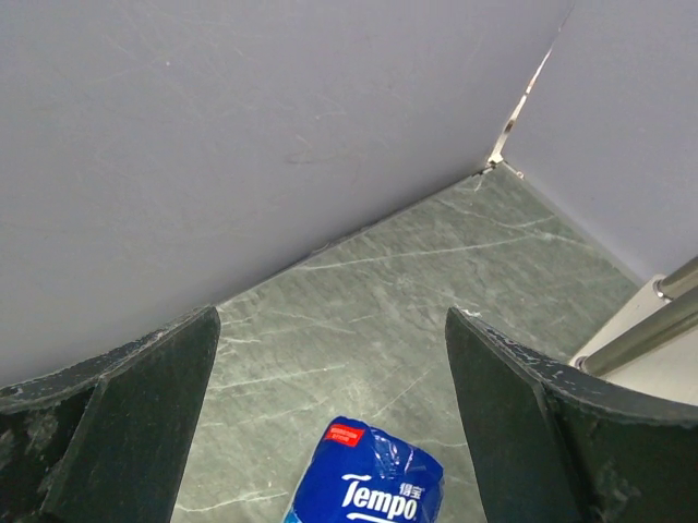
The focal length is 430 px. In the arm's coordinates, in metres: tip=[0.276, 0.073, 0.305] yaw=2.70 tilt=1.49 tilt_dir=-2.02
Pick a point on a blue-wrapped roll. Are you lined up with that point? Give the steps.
Blue-wrapped roll: pixel (365, 479)
Going straight down, the gripper lands at: (302, 471)
Offset right in the image ≈ 0.040 m
Offset up in the image ≈ -0.021 m
Image right, in the arm's axes = (cos(yaw), sin(yaw)) = (cos(2.70), sin(2.70)) = (-0.904, 0.427)
Image up, in the arm's axes = (-sin(yaw), cos(yaw)) = (-0.427, -0.904)
Move = offset right · image right + offset up · image up = 0.040 · (-0.904, 0.427) + (-0.021) · (-0.427, -0.904) = (-0.027, 0.036) m
New position = tip + move = (0.276, 0.073) + (-0.027, 0.036) = (0.249, 0.109) m
Distance to move = √((-0.027)² + 0.036²) = 0.045 m
Lined up (within 0.02 m)? 0.045 ≥ 0.02, so no
